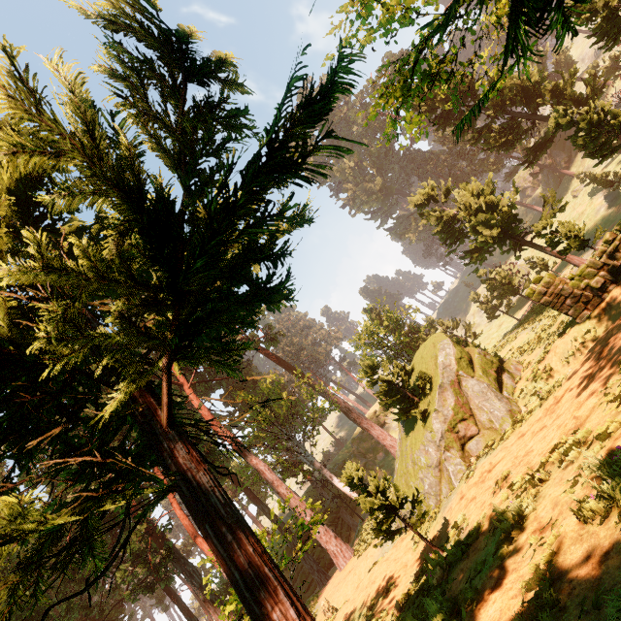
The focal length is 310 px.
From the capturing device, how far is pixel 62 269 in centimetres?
173

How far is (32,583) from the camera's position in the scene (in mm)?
2182

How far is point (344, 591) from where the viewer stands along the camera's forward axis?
16797 millimetres

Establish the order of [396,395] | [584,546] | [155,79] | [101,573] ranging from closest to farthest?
[155,79], [101,573], [584,546], [396,395]

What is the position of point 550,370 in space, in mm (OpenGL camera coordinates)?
(9668, -2402, -12500)

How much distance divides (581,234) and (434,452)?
12.6 metres

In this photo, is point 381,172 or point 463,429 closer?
point 463,429

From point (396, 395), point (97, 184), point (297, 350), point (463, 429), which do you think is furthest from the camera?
point (297, 350)

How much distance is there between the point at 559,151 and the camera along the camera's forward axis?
53812 mm

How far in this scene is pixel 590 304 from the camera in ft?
38.1

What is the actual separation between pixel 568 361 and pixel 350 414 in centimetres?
2844

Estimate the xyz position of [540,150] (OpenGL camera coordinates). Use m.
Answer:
(21.89, 15.16, -29.50)

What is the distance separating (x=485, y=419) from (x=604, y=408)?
743 cm

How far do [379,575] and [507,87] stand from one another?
1544 inches

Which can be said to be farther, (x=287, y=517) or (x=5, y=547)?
(x=287, y=517)

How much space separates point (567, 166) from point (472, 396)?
6130 cm

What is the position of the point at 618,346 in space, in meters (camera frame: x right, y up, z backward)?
(7.69, -0.91, -7.75)

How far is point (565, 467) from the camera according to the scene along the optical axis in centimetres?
594

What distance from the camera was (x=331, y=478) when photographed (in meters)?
28.9

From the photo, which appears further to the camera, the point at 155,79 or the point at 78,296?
the point at 155,79

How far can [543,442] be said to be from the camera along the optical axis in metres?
7.97

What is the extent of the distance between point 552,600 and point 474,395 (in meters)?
11.5

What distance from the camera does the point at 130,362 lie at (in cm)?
258
